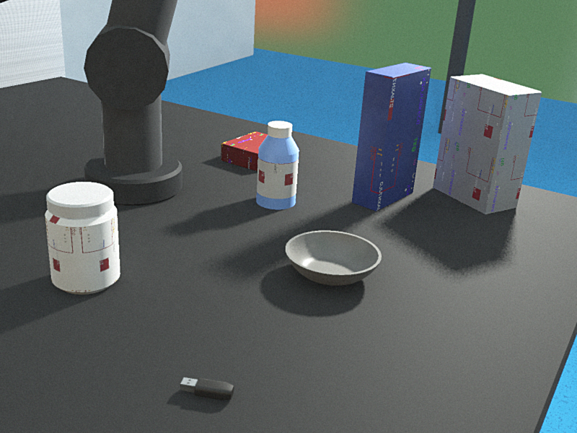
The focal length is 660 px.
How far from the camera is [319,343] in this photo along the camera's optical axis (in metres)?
0.584

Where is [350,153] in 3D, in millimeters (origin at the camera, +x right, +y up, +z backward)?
(101, 103, -1078)

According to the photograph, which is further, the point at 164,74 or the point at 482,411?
the point at 164,74

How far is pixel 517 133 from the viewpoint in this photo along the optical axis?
0.844 metres

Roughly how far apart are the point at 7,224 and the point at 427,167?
61.4 cm

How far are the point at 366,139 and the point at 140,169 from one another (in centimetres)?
29.1

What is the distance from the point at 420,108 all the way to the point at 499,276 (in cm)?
26.3

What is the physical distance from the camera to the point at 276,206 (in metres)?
0.848

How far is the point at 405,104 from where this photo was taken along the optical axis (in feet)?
2.742

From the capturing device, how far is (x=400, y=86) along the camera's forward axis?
0.812 m

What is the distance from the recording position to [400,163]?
2.869ft

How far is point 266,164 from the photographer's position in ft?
2.720

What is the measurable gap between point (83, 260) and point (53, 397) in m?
0.150

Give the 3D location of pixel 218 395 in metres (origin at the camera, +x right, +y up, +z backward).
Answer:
(-0.054, -0.137, -0.503)

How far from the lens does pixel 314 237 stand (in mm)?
729
